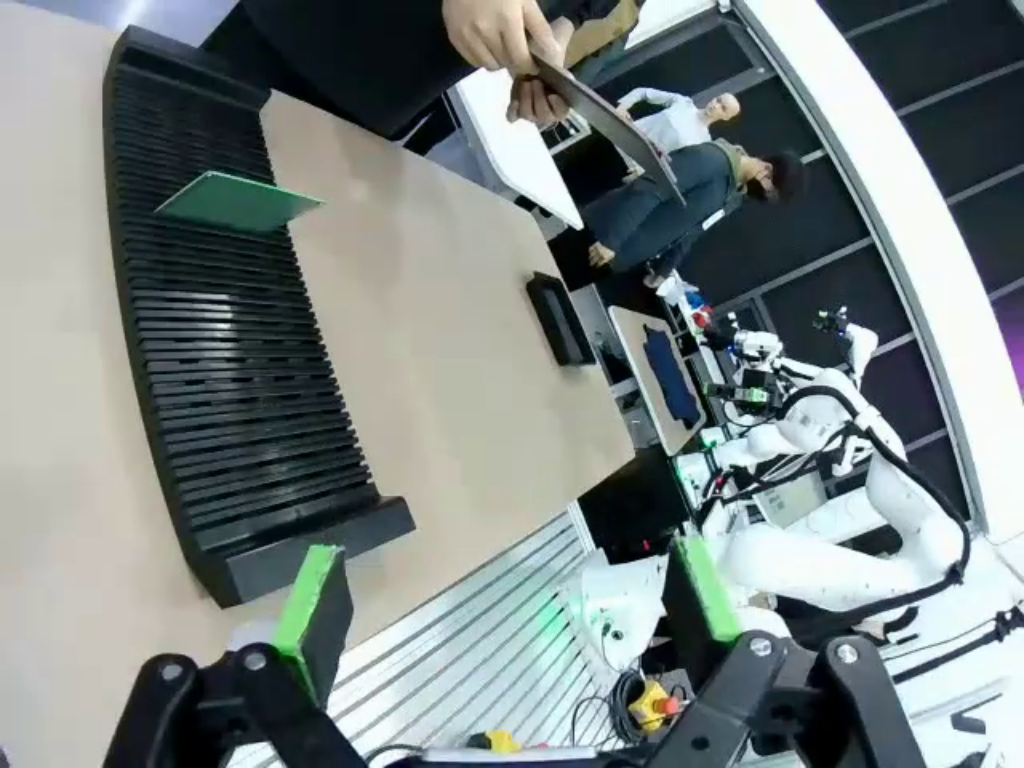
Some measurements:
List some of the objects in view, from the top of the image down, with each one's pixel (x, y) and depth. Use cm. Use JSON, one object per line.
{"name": "dark blue cloth", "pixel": [680, 402], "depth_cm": 244.3}
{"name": "black slotted rack", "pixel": [258, 458], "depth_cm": 36.8}

